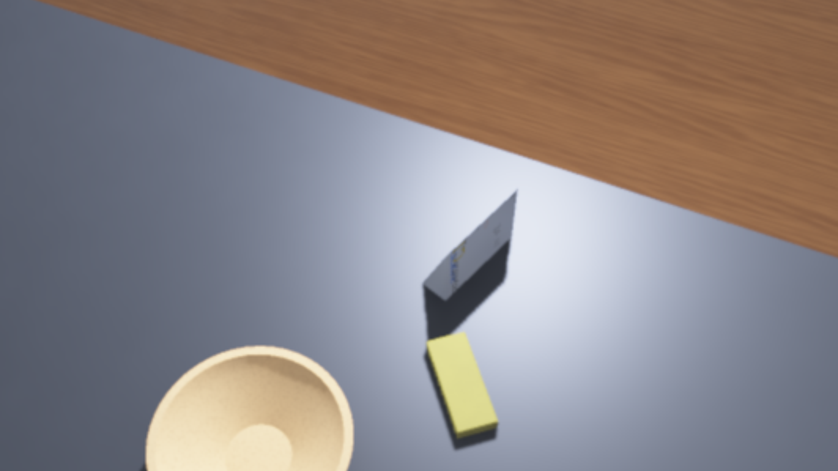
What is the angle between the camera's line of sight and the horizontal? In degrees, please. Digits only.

54

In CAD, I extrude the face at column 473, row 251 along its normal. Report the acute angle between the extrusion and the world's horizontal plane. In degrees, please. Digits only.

0

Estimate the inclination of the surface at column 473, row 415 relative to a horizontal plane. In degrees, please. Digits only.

0

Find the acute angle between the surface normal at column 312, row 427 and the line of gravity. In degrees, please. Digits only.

37

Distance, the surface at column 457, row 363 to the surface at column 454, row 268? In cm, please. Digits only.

5.9

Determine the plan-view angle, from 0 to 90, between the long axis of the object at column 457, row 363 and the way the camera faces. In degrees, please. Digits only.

14

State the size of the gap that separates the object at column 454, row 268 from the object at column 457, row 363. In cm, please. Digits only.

3.0

